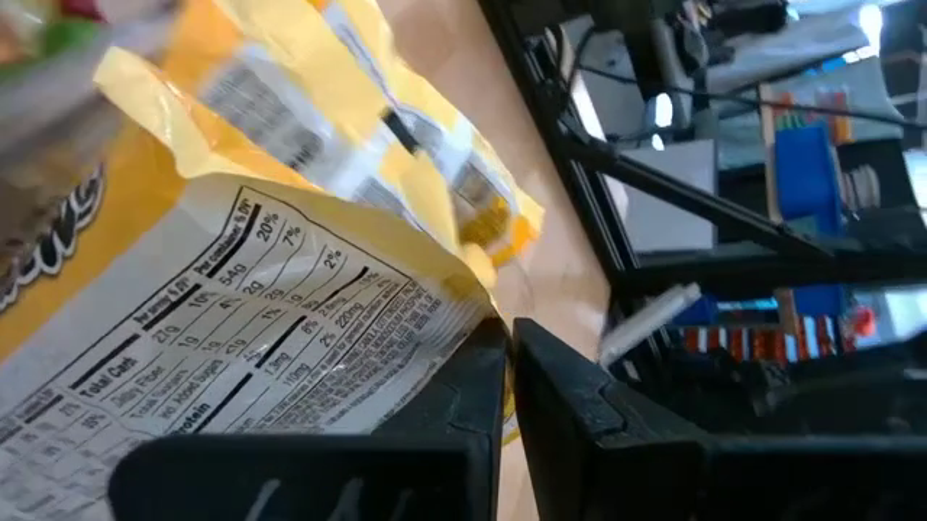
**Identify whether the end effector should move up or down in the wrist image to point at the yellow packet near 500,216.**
Needs to go up.

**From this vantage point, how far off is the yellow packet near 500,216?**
0.165 meters.

